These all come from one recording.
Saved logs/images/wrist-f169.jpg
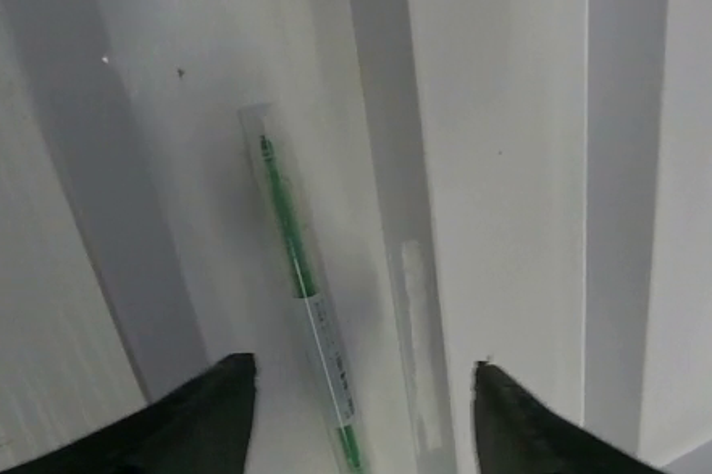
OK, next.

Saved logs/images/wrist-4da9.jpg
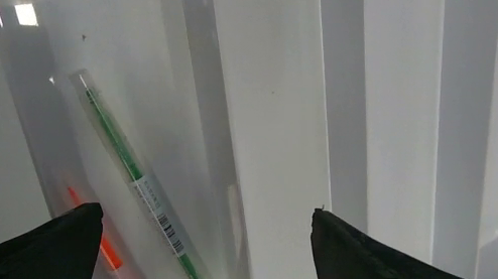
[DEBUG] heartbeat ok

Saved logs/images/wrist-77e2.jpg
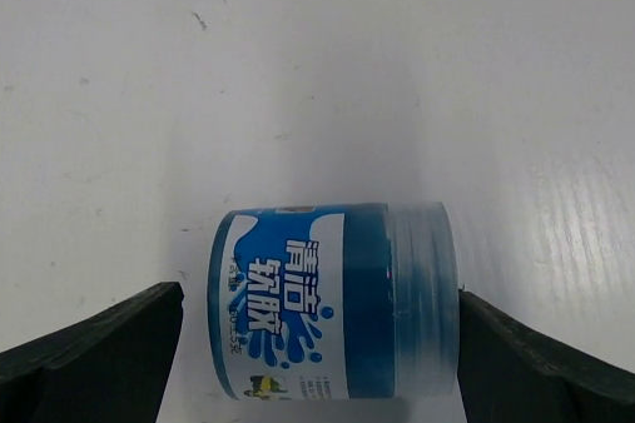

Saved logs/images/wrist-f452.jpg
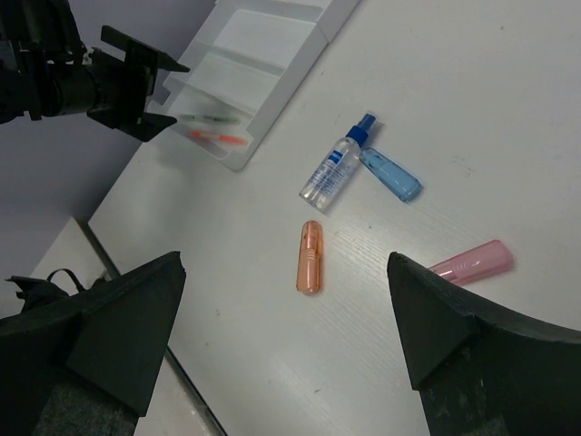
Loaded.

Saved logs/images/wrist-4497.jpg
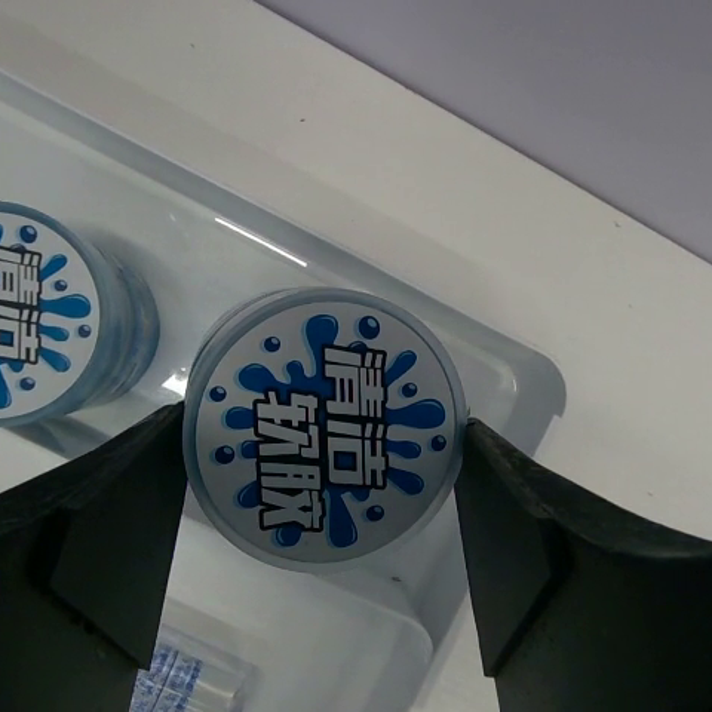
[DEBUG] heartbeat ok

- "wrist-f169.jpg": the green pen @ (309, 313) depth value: 19.0 cm
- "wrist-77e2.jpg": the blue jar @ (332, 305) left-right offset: right by 0.6 cm
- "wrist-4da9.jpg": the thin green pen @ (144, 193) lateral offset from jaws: left by 3.1 cm
